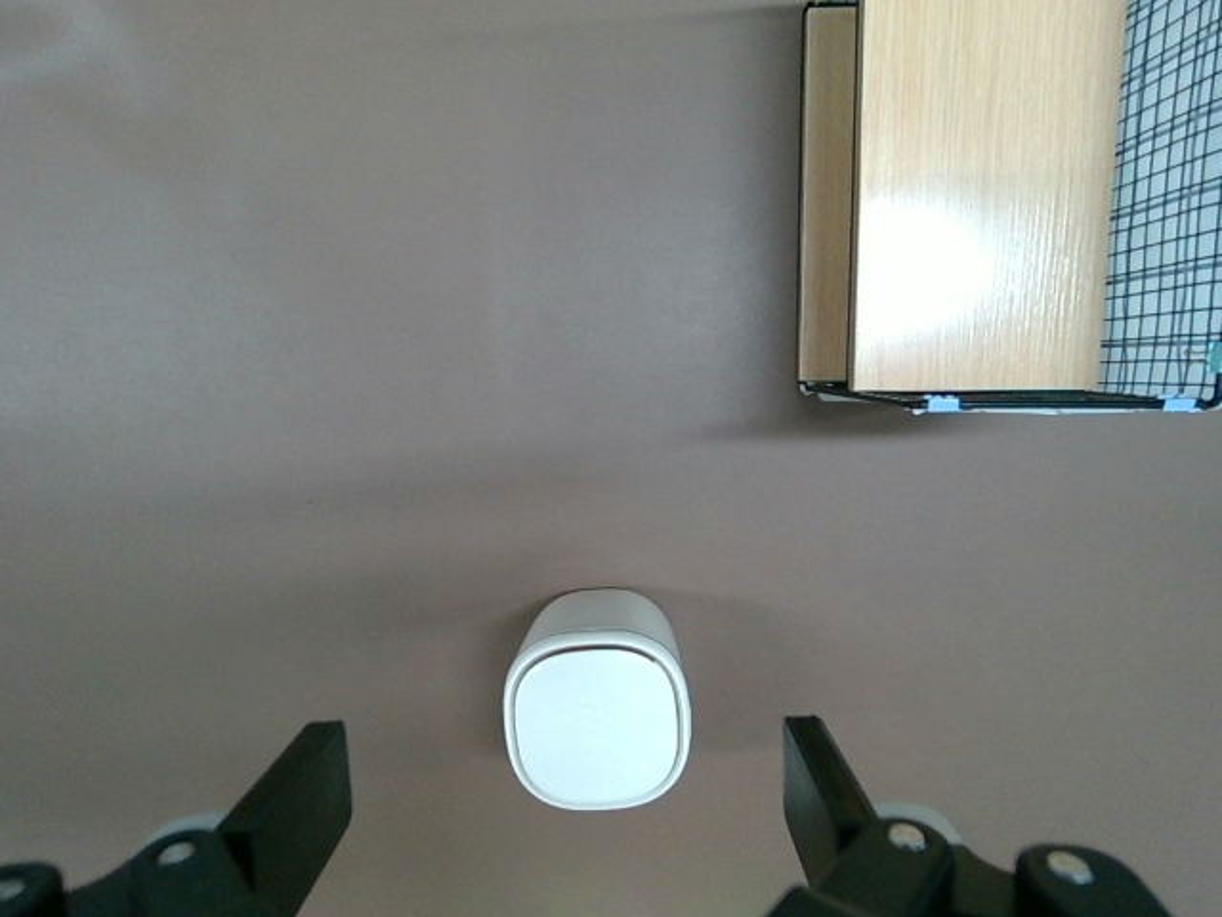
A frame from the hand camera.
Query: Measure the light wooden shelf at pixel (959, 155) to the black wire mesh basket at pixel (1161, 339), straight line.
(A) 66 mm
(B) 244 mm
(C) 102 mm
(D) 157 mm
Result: (D) 157 mm
